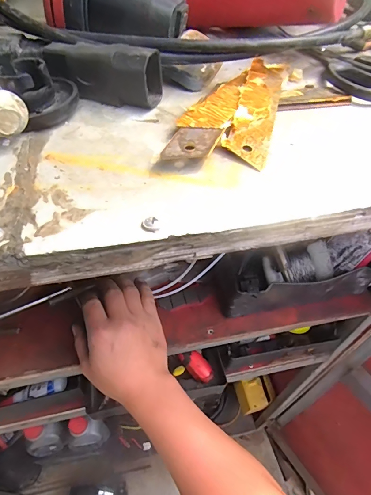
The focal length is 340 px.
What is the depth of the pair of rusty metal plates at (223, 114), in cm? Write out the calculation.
Endpoints: (283, 64), (257, 170)
True span ≈ 6.3 cm
Span in pixels = √((283 - 257)² + (170 - 64)²) = 109 px
Distance from the camera = focal length · true span / span in pixels = 340 · 6.3 / 109 = 19.7 cm
